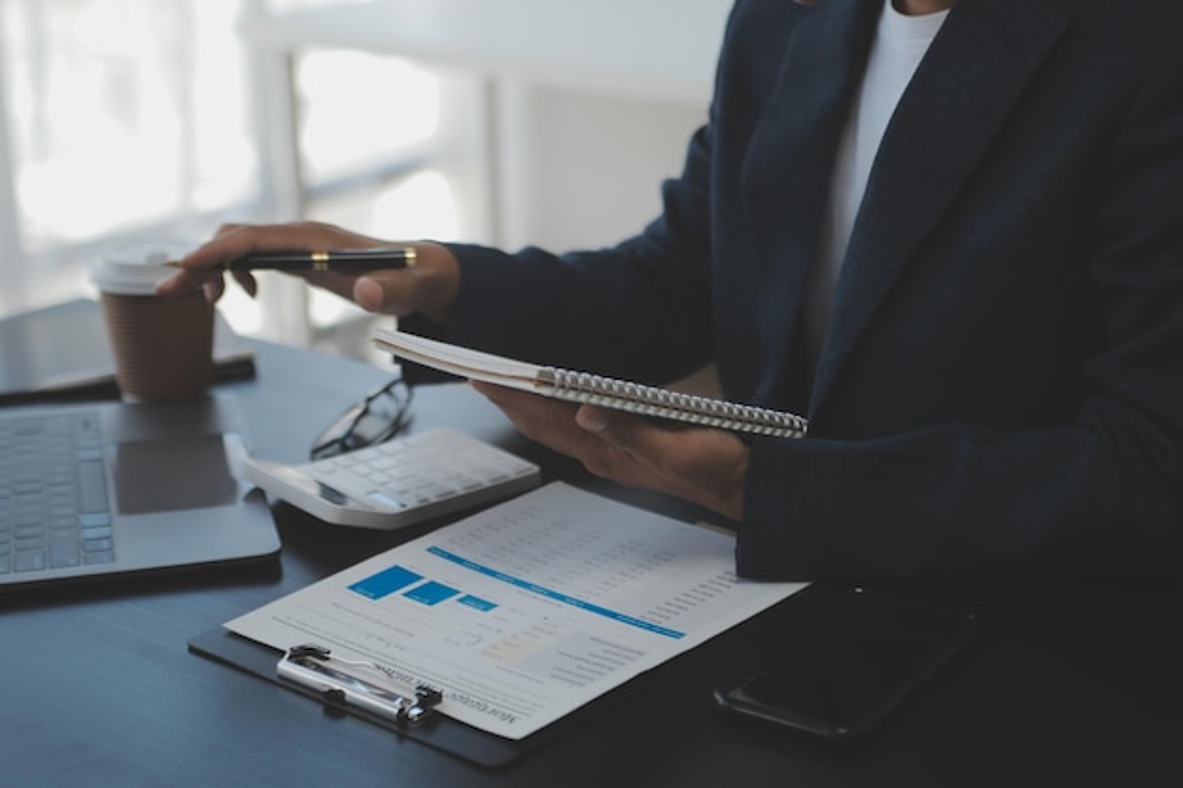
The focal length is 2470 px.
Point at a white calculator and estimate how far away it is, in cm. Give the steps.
Pixel: (397, 479)
Endpoints: (246, 479), (537, 471)
Size in pixels = √((537 − 246)² + (479 − 471)²) = 291 px
Real size ≈ 19.0 cm
Distance = focal length × real size / size in pixels = 2470 × 19.0 / 291 = 161.3 cm
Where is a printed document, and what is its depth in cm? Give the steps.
Pixel: (528, 607)
Endpoints: (233, 630), (800, 584)
Size in pixels = √((800 − 233)² + (630 − 584)²) = 569 px
Real size ≈ 33.3 cm
Distance = focal length × real size / size in pixels = 2470 × 33.3 / 569 = 144.6 cm
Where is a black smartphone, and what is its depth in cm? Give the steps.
Pixel: (849, 666)
Endpoints: (728, 711), (970, 615)
Size in pixels = √((970 − 728)² + (711 − 615)²) = 260 px
Real size ≈ 14.4 cm
Distance = focal length × real size / size in pixels = 2470 × 14.4 / 260 = 136.8 cm
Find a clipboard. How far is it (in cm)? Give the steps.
Pixel: (390, 719)
Endpoints: (189, 647), (620, 700)
Size in pixels = √((620 − 189)² + (700 − 647)²) = 434 px
Real size ≈ 23.2 cm
Distance = focal length × real size / size in pixels = 2470 × 23.2 / 434 = 132.0 cm
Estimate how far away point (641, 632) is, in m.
1.415
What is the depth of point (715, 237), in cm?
185.8
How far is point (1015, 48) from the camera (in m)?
1.611
